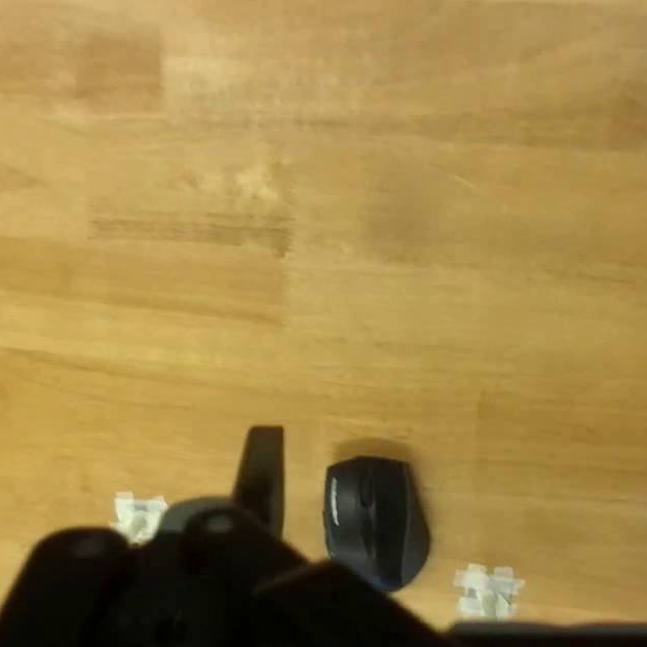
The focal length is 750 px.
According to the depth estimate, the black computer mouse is 50 centimeters from the camera.
